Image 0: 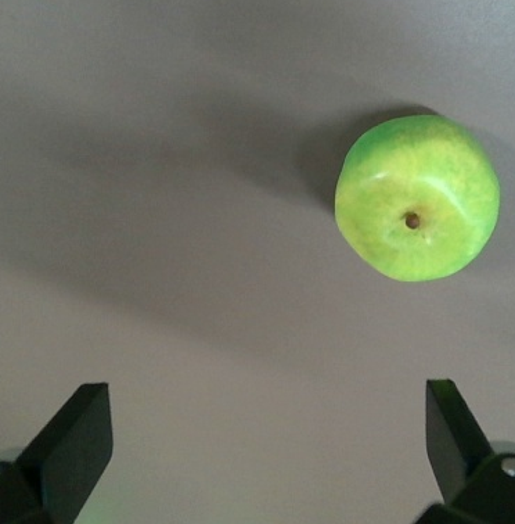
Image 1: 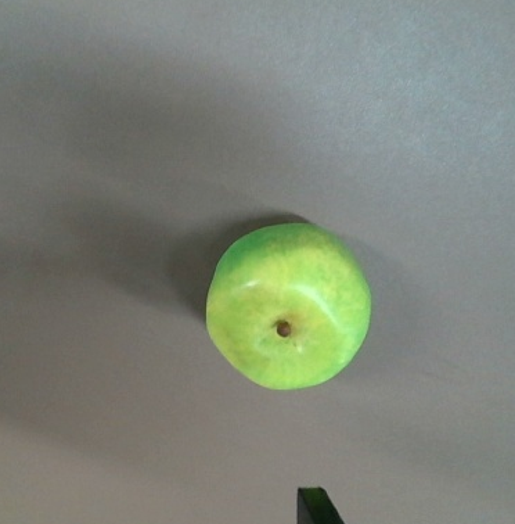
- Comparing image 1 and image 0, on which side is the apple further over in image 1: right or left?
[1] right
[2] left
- [2] left
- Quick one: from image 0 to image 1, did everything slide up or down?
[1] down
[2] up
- [1] down
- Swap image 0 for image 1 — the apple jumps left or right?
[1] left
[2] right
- [1] left
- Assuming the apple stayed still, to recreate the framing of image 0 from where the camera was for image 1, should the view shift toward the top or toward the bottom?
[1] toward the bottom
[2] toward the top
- [1] toward the bottom
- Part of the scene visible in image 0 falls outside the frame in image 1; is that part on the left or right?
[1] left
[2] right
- [1] left
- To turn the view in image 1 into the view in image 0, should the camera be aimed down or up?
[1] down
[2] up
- [1] down
